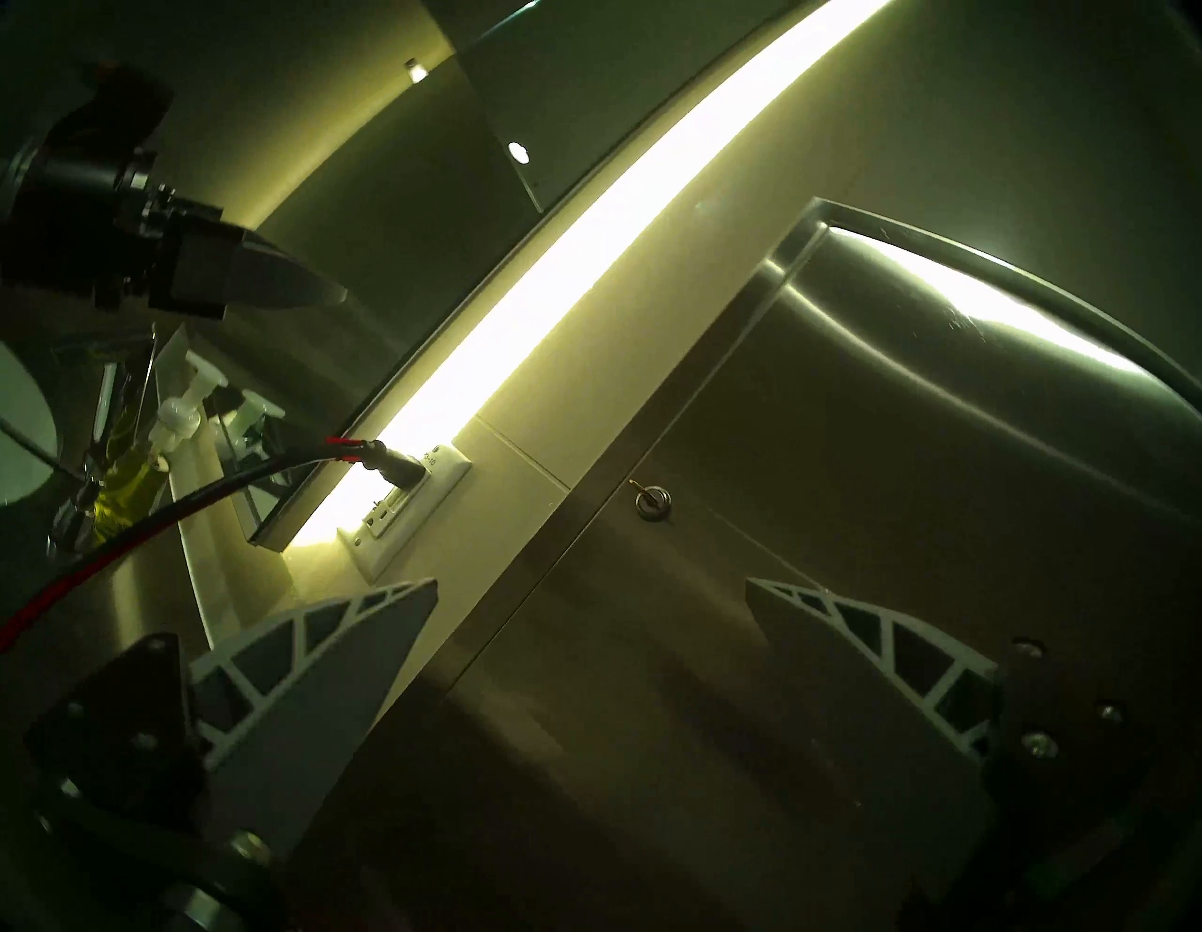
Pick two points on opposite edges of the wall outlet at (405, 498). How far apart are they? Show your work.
Actual size ≈ 11.9 cm
Opposite edges: (353, 559), (451, 445)
Size in the image = √((451 − 353)² + (559 − 445)²) = 150 px
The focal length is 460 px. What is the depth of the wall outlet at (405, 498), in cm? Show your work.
Distance = focal length × actual size ÷ size in the image = 460 × 11.9 ÷ 150 = 36.5 cm
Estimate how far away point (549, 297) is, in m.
0.400
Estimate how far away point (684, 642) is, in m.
0.240
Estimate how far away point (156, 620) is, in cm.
34.8
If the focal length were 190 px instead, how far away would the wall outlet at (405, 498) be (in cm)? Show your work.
Distance = focal length × actual size ÷ size in the image = 190 × 11.9 ÷ 150 = 15.1 cm
